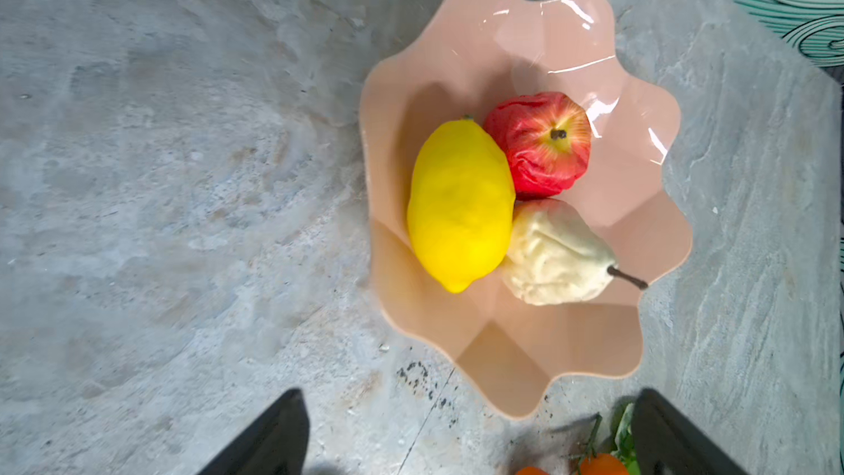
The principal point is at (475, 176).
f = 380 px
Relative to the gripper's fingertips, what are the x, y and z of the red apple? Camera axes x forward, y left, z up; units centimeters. (13.3, -4.2, 8.5)
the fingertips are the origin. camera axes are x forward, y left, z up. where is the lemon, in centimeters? (9.4, 0.4, 4.3)
